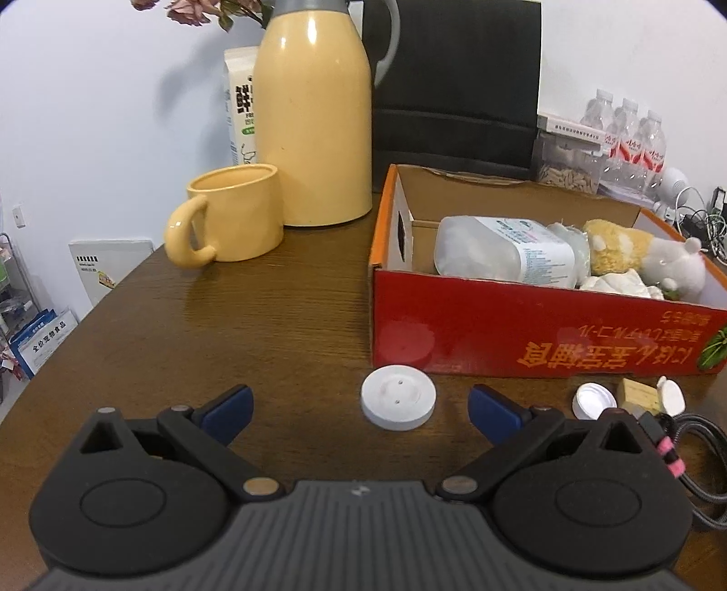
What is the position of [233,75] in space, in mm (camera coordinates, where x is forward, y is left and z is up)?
(349, 168, 300)

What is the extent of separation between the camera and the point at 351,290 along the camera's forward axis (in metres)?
0.27

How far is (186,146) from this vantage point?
593 millimetres

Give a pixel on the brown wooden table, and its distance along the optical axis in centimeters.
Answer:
[282,328], 23.6 centimeters

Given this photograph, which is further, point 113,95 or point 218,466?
point 113,95

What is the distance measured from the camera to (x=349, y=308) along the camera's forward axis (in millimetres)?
254

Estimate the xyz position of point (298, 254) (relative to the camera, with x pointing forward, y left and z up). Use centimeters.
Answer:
(32.5, 6.2, 4.7)

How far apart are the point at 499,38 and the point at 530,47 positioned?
0.146 feet

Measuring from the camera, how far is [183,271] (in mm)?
304

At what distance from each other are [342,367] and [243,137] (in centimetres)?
36.0

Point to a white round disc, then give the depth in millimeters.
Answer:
(399, 403), 171 millimeters

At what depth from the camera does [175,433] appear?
76 mm

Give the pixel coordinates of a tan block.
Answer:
[639, 395]

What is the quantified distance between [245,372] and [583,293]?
0.20 metres

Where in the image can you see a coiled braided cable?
(700,454)

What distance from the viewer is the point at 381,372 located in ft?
0.62

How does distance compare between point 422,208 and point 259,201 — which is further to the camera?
point 422,208

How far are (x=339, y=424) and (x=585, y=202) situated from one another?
36.2 cm

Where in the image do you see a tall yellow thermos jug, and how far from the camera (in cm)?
(314, 113), 30.6 cm

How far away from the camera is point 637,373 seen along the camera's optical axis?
0.581 feet

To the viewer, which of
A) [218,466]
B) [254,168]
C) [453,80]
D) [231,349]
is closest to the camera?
[218,466]

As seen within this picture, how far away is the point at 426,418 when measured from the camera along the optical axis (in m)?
0.17

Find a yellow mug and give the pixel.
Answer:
(231,213)
